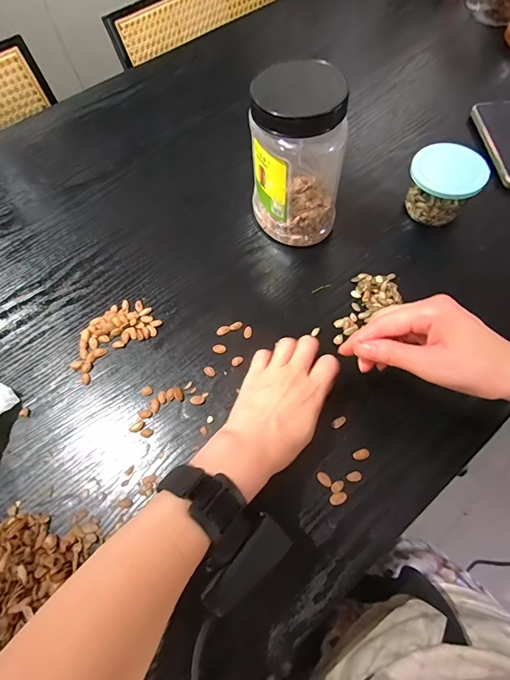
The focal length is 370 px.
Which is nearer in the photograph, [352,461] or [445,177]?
[352,461]

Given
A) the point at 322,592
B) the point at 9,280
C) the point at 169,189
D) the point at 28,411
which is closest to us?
the point at 322,592

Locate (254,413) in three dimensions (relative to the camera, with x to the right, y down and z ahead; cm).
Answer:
(0.0, 6.2, 31.3)

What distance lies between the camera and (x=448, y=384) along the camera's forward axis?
27.1 cm

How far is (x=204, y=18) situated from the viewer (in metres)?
0.746

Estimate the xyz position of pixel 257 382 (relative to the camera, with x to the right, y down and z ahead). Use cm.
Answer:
(0.2, 3.9, 33.6)

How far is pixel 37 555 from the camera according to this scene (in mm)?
314

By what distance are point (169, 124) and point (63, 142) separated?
0.557 ft

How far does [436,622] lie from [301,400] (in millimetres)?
262

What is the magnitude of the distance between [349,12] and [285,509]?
4.432 ft

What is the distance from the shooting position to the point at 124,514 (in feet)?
1.102

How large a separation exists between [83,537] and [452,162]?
1.781 ft

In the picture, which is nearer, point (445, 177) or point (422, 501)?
point (422, 501)

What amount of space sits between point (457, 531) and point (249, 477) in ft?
3.084

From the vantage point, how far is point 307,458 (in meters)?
0.342

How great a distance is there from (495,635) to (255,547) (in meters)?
0.274

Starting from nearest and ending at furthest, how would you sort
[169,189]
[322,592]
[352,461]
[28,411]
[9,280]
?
[322,592], [352,461], [28,411], [9,280], [169,189]

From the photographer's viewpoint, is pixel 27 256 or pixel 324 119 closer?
pixel 324 119

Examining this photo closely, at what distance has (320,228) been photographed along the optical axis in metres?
0.436

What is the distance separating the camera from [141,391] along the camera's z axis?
1.262 feet

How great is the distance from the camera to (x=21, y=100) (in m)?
0.685

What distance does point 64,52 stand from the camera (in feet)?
4.969

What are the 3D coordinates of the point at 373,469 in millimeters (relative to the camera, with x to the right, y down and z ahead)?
(109, 119, 339)
